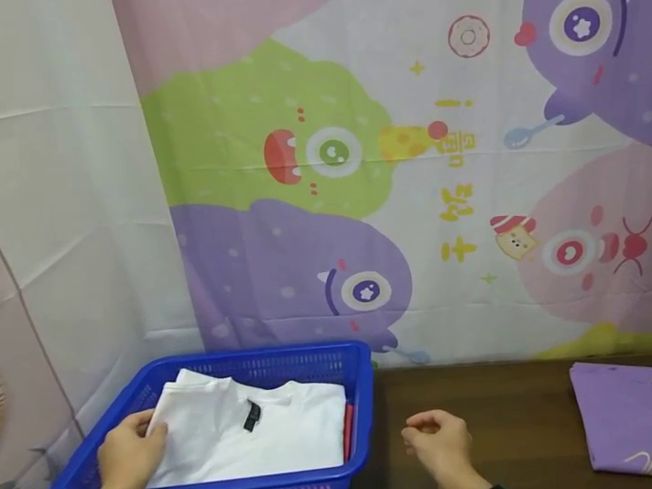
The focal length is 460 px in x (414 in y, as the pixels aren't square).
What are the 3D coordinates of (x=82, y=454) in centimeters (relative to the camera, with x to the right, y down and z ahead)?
(-28.0, 27.7, 63.2)

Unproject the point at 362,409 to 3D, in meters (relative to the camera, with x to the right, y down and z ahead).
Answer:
(0.049, 0.240, 0.616)

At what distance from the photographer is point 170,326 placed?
815 millimetres

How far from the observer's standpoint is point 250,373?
81.2 cm

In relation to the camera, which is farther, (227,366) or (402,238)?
(227,366)

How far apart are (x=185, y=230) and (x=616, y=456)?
0.73m

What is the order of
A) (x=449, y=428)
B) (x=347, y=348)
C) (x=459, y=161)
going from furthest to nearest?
(x=347, y=348)
(x=459, y=161)
(x=449, y=428)

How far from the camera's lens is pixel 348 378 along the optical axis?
74.1 cm

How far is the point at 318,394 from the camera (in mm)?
718

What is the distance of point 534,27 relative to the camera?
56.3 centimetres

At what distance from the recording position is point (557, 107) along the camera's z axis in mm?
601

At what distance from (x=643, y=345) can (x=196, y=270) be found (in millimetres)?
810

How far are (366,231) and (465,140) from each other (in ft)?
0.71

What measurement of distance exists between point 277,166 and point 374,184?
5.57 inches

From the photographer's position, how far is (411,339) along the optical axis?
811 mm

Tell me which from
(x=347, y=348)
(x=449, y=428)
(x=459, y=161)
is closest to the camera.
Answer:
(x=449, y=428)

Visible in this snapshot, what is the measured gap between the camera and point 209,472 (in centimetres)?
63.9

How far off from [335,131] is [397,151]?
0.307 feet

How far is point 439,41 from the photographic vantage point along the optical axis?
23.45 inches

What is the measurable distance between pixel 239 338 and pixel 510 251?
1.622 ft

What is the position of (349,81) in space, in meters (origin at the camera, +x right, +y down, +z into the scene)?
(0.032, -0.247, 0.634)

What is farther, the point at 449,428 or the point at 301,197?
the point at 301,197

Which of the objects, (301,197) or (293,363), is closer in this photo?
(301,197)
